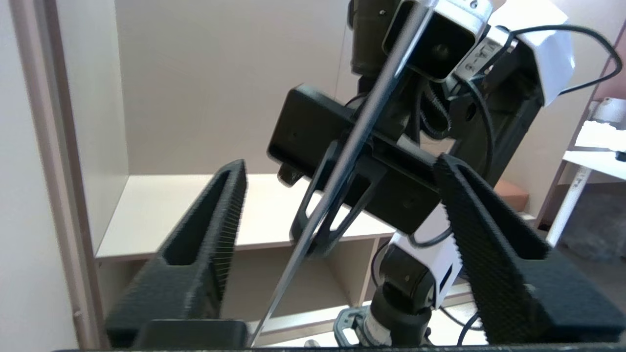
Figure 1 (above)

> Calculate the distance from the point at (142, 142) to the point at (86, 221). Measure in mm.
409
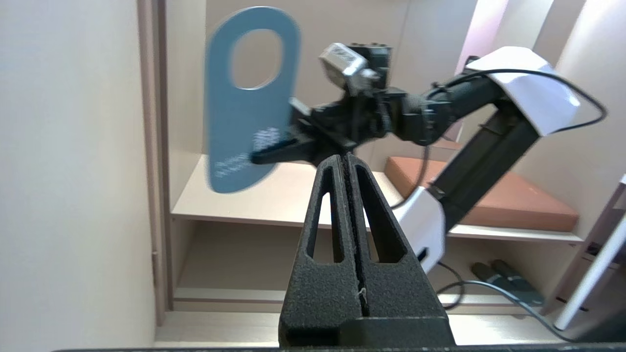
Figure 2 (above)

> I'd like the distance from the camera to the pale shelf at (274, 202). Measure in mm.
1074
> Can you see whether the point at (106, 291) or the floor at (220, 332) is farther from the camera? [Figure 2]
floor at (220, 332)
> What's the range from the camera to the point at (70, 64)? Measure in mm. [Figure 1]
574
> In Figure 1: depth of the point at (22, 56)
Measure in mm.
479
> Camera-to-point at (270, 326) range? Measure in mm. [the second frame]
1073
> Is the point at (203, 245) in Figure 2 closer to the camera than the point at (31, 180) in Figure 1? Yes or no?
no
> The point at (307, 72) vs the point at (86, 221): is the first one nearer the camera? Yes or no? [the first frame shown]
no
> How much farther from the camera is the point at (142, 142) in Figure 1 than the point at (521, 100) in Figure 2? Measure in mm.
564
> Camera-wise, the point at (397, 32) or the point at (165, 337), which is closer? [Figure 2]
point at (165, 337)
